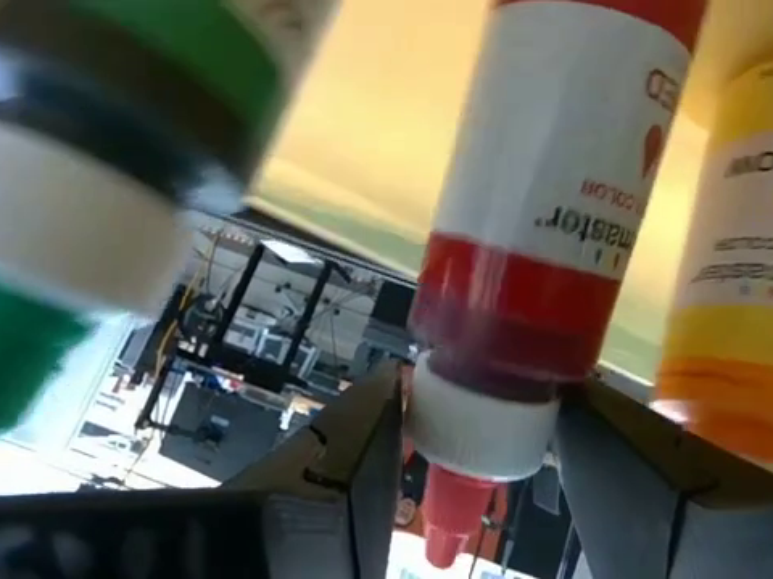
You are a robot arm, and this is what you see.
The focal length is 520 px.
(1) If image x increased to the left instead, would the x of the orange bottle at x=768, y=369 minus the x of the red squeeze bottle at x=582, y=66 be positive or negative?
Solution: negative
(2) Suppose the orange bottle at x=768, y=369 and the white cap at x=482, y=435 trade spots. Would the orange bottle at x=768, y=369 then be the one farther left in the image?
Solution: yes
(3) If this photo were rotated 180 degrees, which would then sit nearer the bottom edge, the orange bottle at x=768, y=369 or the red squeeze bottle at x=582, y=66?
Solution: the red squeeze bottle
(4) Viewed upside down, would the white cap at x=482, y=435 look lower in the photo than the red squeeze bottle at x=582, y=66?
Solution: no
